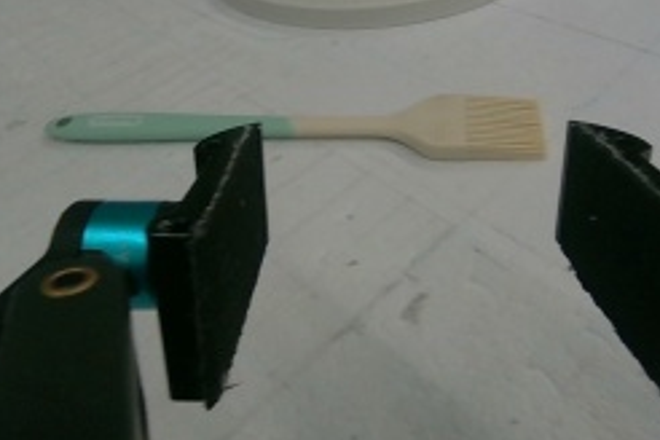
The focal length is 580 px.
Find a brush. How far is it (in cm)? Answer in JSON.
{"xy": [454, 127], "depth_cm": 21.7}
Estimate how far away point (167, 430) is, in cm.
14.8
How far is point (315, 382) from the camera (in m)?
0.154
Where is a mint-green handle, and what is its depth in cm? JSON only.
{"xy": [84, 127], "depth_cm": 24.2}
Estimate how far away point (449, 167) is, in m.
0.211
